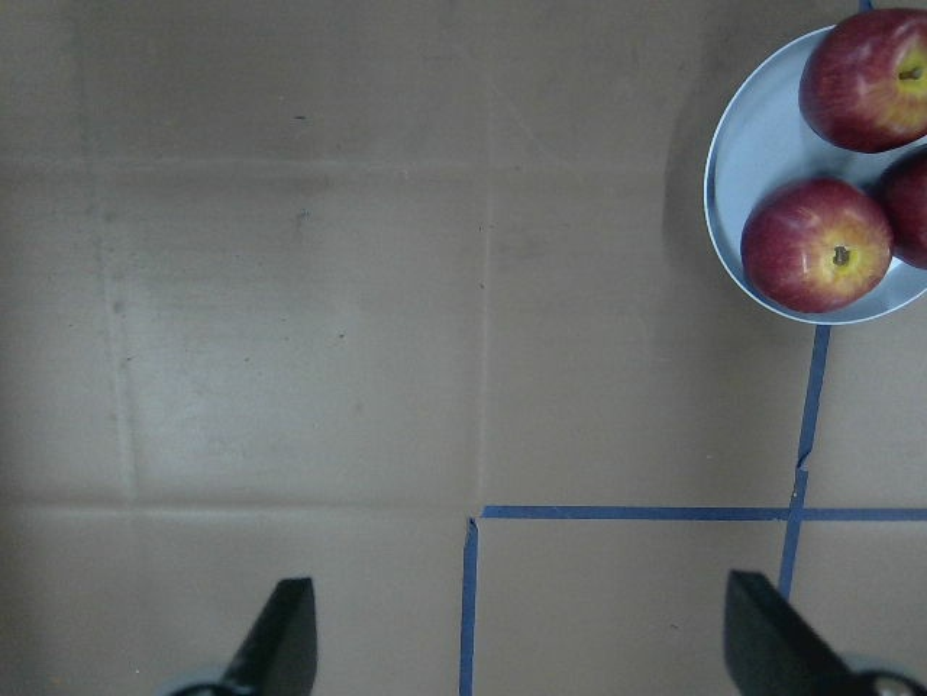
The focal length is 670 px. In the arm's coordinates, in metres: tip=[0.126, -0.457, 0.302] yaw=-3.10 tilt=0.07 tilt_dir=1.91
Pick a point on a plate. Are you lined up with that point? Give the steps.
Plate: at (764, 148)
Going straight down, the gripper lands at: (478, 360)
Offset right in the image ~ 0.183 m
Offset up in the image ~ 0.134 m
Image right, in the arm's axes = (cos(yaw), sin(yaw)) = (cos(-3.10), sin(-3.10)) = (-0.999, -0.042)
Image up, in the arm's axes = (-sin(yaw), cos(yaw)) = (0.042, -0.999)
Move = offset right * image right + offset up * image up = 0.183 * (-0.999, -0.042) + 0.134 * (0.042, -0.999) = (-0.177, -0.142) m
New position = tip + move = (0.126, -0.457) + (-0.177, -0.142) = (-0.051, -0.599) m
Length of the move = sqrt((-0.177)**2 + (-0.142)**2) = 0.227 m
Lined up (within 0.02 m)? 0.227 >= 0.02, so no
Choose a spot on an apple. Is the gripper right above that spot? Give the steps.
Apple: at (816, 242)
Going straight down, the gripper lands at: (478, 360)
Offset right in the image ~ 0.189 m
Offset up in the image ~ 0.075 m
Image right, in the arm's axes = (cos(yaw), sin(yaw)) = (cos(-3.10), sin(-3.10)) = (-0.999, -0.042)
Image up, in the arm's axes = (-sin(yaw), cos(yaw)) = (0.042, -0.999)
Move = offset right * image right + offset up * image up = 0.189 * (-0.999, -0.042) + 0.075 * (0.042, -0.999) = (-0.186, -0.083) m
New position = tip + move = (0.126, -0.457) + (-0.186, -0.083) = (-0.060, -0.540) m
Length of the move = sqrt((-0.186)**2 + (-0.083)**2) = 0.204 m
Lined up (within 0.02 m)? 0.204 >= 0.02, so no
